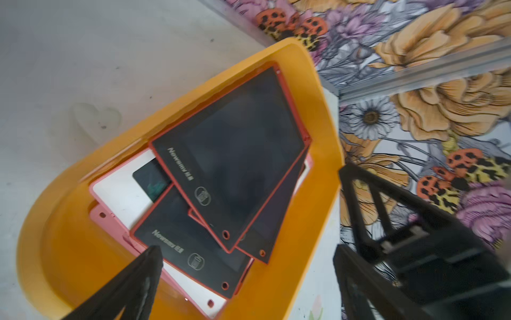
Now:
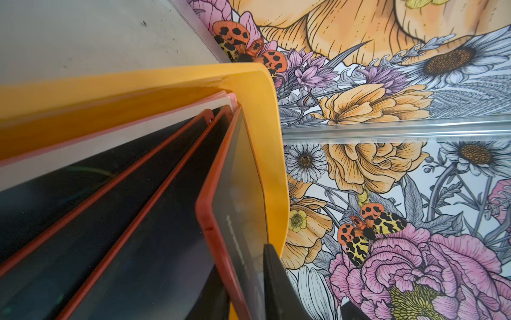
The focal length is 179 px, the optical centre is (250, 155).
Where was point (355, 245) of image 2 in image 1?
[441, 197]
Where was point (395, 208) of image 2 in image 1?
[500, 150]
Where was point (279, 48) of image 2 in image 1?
[315, 14]
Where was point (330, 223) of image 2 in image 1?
[406, 178]
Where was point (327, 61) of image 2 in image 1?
[369, 6]
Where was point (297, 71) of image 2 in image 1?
[339, 27]
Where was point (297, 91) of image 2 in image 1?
[345, 46]
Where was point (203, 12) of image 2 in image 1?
[246, 12]
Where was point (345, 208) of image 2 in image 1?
[425, 159]
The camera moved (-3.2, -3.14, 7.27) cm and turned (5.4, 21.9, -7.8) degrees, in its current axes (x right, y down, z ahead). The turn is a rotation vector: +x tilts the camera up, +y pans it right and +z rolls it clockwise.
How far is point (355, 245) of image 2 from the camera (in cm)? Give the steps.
Match in image 1: (441, 197)
Lens distortion: small, but non-square pixels can throw off triangulation
Depth by eye ≈ 45.5 cm
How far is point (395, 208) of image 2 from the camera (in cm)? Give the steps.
Match in image 1: (500, 150)
Lens distortion: small
Without the rotation = (500, 150) rotated by (-5.4, -21.9, 7.8) degrees = (363, 186)
Disparity in x = 363 - 395 = -32 px
Pixels from centre = 363 - 250 = 113 px
Depth = (focal length × move right - pixels from centre × move ahead) / disparity = (179 × (-3.2) - 113 × 7.27) / (-32) = (-572.8 - 821.51) / (-32) = -1394.31 / (-32) = 43.6 cm
